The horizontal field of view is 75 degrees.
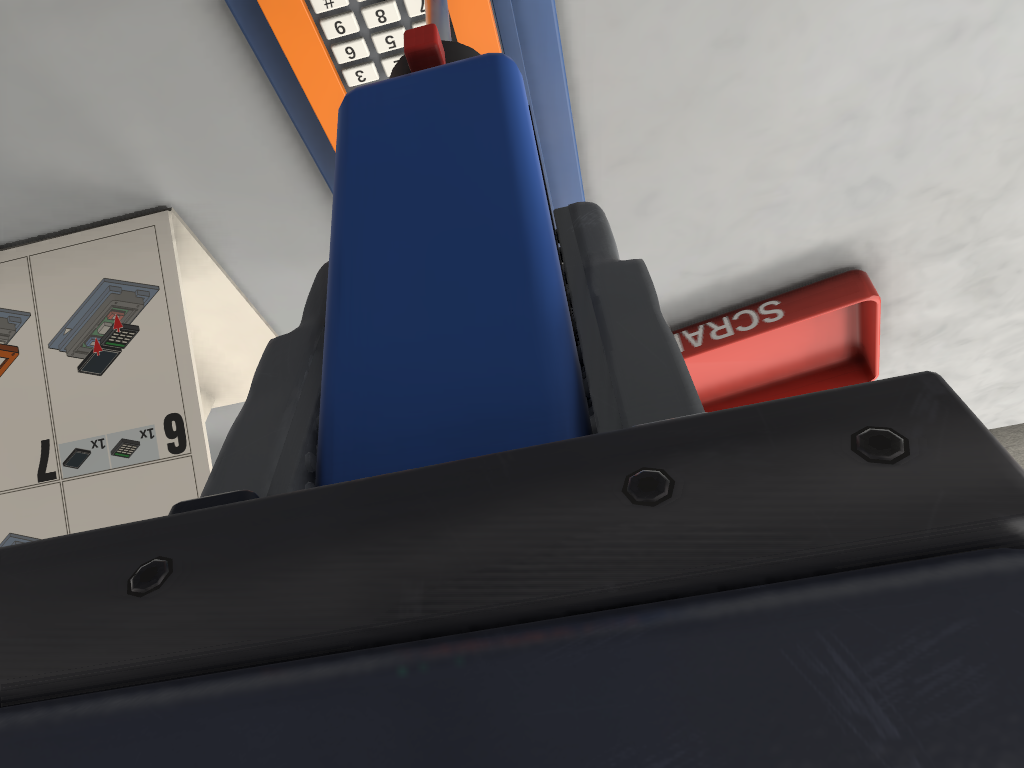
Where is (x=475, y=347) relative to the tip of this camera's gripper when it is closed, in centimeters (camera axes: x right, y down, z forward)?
(0.5, 2.1, -5.1)

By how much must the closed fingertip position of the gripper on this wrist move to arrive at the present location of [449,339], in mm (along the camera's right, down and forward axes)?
(0, 19, -49)

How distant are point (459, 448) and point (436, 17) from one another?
0.488 ft

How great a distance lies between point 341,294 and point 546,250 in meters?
0.036

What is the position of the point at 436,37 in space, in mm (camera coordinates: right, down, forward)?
(-17, -78, 152)

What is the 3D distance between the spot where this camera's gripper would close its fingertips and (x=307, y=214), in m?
0.280

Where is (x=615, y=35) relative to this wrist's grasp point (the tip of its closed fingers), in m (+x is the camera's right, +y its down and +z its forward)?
(0.061, -0.144, 0.175)

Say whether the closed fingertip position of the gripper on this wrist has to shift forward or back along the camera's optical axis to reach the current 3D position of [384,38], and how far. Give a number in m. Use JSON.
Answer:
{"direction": "forward", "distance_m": 0.115}

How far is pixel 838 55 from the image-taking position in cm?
35.0

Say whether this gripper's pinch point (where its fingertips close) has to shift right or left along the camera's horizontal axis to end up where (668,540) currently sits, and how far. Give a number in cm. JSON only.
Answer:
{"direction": "right", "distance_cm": 2.4}

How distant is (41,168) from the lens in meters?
0.356

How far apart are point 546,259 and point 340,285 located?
1.41 inches

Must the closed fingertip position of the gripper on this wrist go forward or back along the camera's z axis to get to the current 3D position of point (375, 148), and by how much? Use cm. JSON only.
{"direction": "back", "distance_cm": 2.0}

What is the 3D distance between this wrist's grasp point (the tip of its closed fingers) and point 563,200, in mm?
265

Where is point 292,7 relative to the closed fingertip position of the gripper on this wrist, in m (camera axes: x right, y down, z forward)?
(-0.073, -0.116, 0.100)

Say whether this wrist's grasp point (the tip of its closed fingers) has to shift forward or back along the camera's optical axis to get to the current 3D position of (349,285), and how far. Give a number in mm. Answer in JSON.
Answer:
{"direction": "back", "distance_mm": 39}

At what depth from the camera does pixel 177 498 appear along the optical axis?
37.1 cm

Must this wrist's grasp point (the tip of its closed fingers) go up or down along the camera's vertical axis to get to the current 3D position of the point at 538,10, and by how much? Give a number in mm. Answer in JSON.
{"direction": "up", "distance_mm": 144}

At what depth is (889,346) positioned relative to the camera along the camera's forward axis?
0.586m

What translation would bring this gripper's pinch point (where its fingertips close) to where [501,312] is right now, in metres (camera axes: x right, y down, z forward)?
(0.009, 0.015, -0.049)
